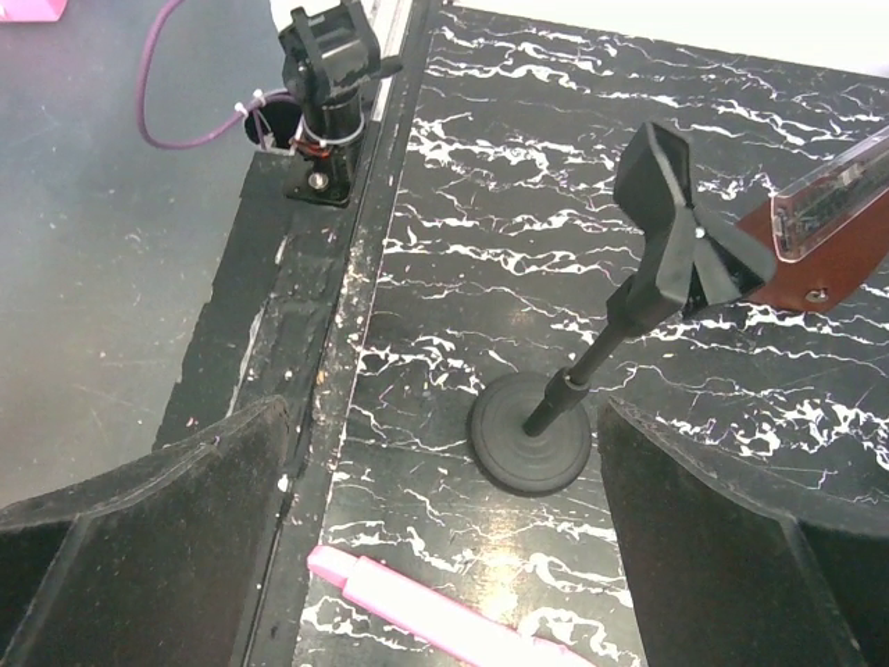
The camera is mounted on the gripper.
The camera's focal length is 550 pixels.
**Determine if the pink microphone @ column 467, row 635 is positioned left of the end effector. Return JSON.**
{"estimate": false}

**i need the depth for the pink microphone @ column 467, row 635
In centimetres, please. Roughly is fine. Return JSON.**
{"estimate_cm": 39}

